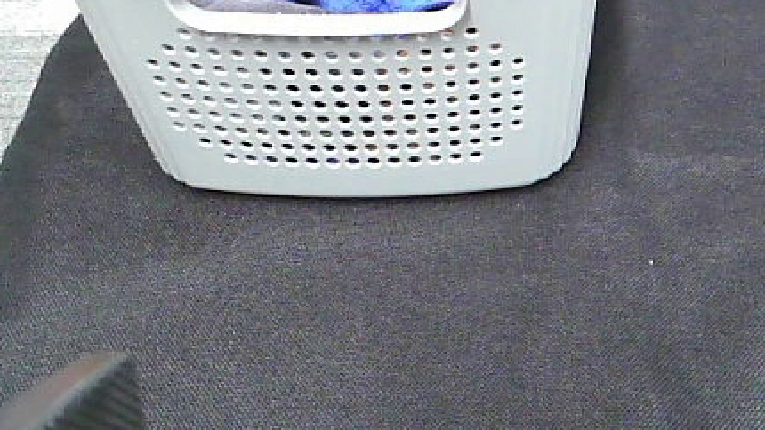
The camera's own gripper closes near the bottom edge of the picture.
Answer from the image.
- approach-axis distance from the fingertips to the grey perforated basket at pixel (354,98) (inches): 11.6
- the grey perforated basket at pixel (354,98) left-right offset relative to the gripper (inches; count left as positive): 2.3
